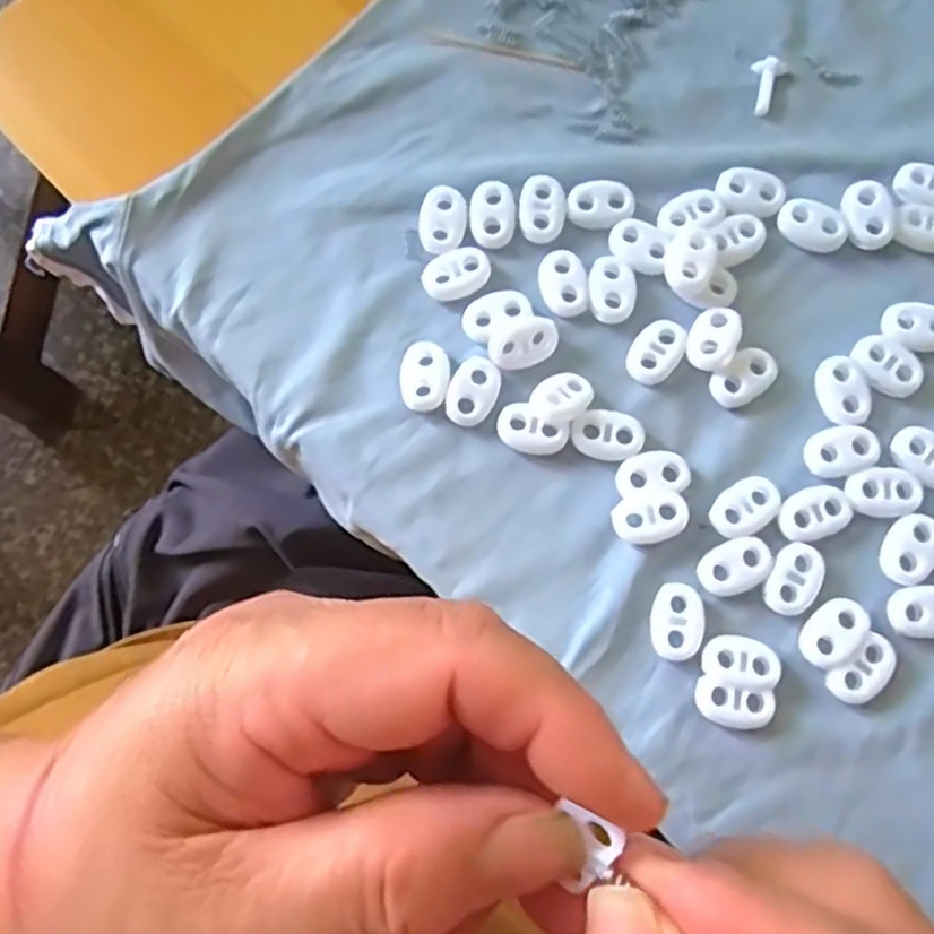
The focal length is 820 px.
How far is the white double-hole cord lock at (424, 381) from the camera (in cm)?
26.2
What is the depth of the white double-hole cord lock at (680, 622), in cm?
24.4
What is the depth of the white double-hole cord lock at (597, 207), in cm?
27.0
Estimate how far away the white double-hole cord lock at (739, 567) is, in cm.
24.6
